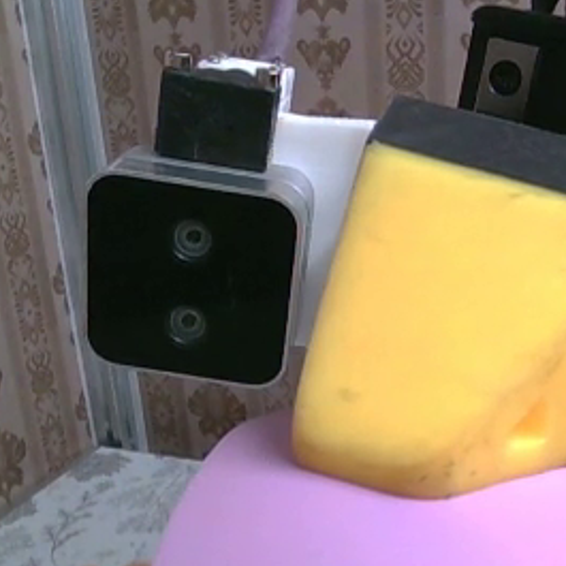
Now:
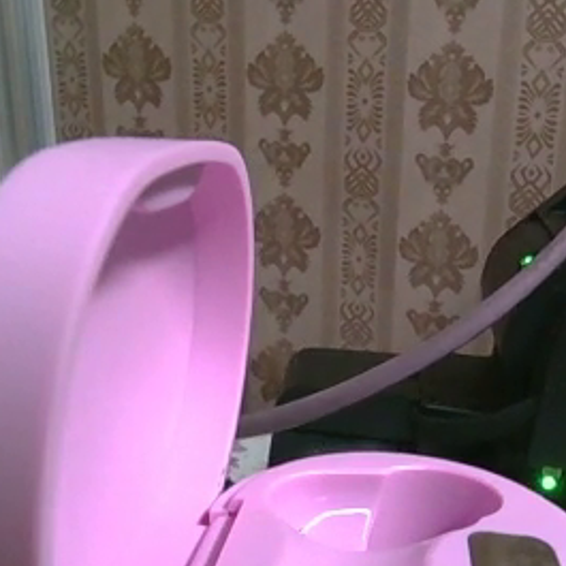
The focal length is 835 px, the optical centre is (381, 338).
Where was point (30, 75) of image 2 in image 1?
[87, 155]
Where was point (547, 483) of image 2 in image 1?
out of view
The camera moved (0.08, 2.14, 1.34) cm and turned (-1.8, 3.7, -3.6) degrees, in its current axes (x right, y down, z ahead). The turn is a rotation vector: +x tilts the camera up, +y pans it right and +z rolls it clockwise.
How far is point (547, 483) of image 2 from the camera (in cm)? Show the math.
In image 1: out of view, so can't triangulate
Estimated depth ≈ 27.8 cm
